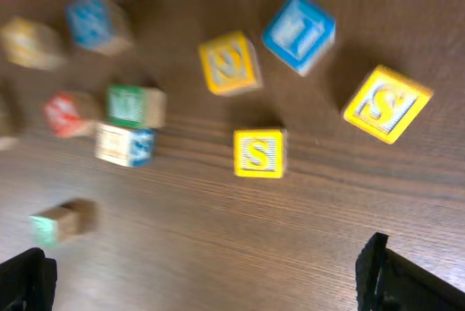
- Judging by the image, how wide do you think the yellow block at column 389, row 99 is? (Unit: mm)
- The width of the yellow block at column 389, row 99 is 32 millimeters.
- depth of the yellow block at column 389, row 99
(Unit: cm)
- The yellow block at column 389, row 99 lies at roughly 15.8 centimeters from the camera.
